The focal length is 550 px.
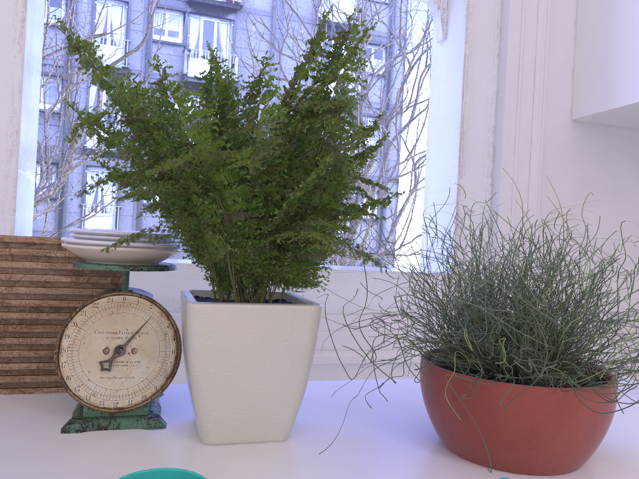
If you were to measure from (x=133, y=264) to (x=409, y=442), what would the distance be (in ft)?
1.42

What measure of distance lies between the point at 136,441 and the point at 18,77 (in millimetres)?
843

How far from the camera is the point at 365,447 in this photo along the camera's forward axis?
685 millimetres

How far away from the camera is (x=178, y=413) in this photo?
0.78m

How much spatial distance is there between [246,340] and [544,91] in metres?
1.16

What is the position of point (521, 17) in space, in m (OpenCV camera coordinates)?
(0.53, -0.58, 1.44)

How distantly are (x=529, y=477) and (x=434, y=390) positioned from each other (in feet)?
0.45

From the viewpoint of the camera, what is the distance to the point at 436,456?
0.67m

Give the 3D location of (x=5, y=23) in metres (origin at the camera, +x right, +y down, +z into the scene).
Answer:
(-0.64, -0.44, 1.12)

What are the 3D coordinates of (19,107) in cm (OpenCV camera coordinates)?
(-61, -27, 113)

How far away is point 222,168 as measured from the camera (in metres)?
0.62

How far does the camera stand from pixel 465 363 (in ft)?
2.19

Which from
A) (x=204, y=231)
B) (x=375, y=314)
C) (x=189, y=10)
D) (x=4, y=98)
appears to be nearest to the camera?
(x=204, y=231)

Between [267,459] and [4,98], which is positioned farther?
[4,98]

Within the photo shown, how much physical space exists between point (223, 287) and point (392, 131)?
4.48 m

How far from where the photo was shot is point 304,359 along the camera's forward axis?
26.5 inches

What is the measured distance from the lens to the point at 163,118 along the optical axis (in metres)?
0.56

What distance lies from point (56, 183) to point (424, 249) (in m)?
1.96

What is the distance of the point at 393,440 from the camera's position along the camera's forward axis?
717 millimetres

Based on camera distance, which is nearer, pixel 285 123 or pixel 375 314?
pixel 285 123

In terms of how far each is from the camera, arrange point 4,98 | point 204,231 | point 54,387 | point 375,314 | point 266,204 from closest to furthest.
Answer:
1. point 204,231
2. point 266,204
3. point 54,387
4. point 4,98
5. point 375,314

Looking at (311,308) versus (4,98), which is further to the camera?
(4,98)

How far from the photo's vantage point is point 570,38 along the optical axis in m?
1.49
